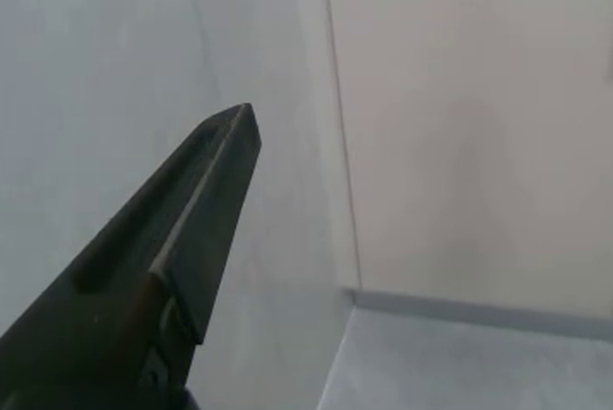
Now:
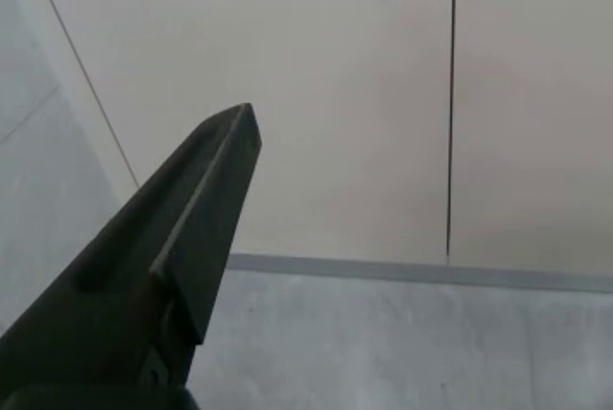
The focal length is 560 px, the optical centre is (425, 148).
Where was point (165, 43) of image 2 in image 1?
[417, 115]
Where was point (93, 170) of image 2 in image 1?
[324, 217]
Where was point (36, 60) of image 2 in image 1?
[310, 124]
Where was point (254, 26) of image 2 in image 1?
[495, 105]
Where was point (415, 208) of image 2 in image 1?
[595, 264]
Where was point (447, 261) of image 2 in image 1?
out of view
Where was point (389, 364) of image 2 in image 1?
[557, 409]
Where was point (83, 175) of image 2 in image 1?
[319, 220]
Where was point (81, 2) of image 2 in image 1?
[359, 81]
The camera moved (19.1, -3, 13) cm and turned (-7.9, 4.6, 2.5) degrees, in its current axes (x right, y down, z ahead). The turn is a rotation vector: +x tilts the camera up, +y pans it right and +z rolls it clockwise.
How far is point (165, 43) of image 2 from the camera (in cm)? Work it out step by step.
In image 1: (417, 115)
Lens distortion: small
With the camera's turn undone = (417, 115) rotated by (7.9, -4.6, -2.5) degrees = (368, 37)
Disparity in x = 368 − 165 = 203 px
Pixels from centre = 368 − 425 = -57 px
Depth = (focal length × move right − pixels from centre × move ahead) / disparity = (560 × 19.1 − (-57) × 13) / 203 = (10696 − (-741)) / 203 = 11437 / 203 = 56.3 cm
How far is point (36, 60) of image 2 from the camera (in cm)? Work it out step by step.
In image 1: (310, 124)
Lens distortion: too large to triangulate
Depth ≈ 56.7 cm
